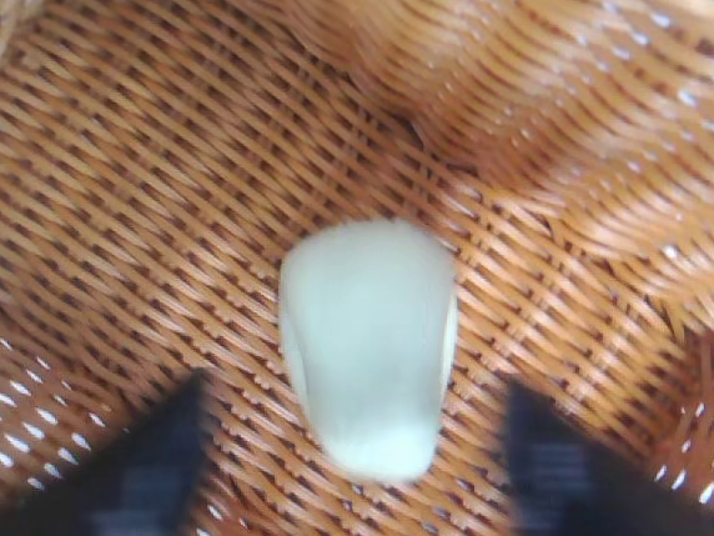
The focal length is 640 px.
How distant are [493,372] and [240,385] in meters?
0.071

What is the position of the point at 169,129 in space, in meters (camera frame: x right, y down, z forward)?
(-0.052, -0.038, 0.176)

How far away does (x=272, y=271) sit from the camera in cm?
17.8

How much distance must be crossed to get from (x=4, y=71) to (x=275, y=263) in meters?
0.090

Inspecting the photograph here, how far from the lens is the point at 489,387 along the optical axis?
181 mm

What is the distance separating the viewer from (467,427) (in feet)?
0.597

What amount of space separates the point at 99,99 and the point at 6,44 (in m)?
0.029

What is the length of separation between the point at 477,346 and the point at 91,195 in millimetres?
115

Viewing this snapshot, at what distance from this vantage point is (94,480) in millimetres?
101

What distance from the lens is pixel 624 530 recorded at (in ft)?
0.325

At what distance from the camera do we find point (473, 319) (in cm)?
18.0

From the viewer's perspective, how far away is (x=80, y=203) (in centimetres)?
17.7

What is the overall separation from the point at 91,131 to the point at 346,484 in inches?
4.76

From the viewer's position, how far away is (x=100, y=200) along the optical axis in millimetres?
177

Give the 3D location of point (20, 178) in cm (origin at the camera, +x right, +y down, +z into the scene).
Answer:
(-9.3, -2.5, 17.7)

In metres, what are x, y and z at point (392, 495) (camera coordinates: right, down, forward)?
(0.010, 0.064, 0.183)

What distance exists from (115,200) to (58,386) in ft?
0.178

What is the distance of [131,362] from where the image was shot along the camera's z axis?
180 millimetres
